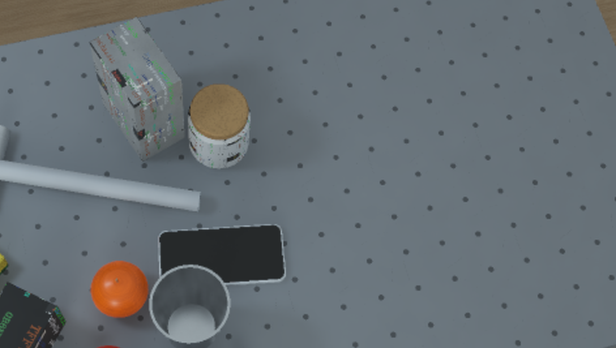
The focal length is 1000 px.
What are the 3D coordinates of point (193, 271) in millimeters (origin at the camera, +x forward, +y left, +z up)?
(1120, 129, -111)

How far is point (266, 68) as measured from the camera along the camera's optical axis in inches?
52.77

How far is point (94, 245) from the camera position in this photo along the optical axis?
122.3 cm

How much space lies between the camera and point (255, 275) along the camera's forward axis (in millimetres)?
1219

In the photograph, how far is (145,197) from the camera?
1230 mm

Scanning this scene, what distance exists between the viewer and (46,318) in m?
1.109

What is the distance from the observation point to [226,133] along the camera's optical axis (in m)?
1.189

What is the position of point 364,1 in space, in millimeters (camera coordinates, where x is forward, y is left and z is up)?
(1395, -79, 240)

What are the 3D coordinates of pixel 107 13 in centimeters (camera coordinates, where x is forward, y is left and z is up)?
(212.3, 42.9, 34.3)

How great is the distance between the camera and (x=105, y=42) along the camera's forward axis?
1.151 m

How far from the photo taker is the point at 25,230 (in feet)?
4.011

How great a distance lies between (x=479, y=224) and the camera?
1.281 meters
